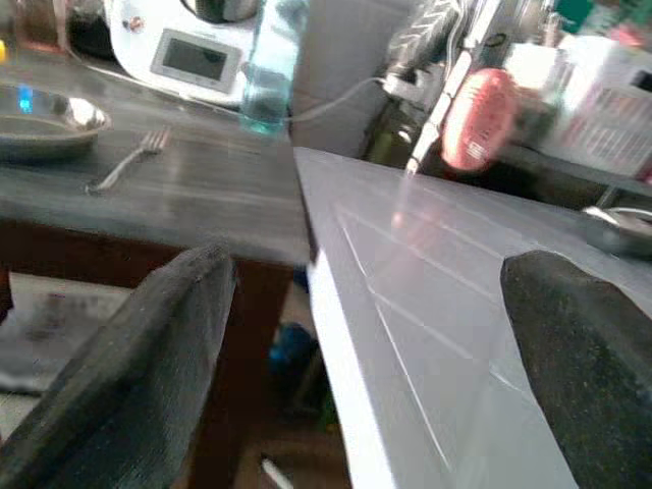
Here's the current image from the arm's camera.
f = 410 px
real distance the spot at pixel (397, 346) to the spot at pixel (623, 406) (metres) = 0.218
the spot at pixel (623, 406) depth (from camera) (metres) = 0.061
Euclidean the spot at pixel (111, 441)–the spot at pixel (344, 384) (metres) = 0.213
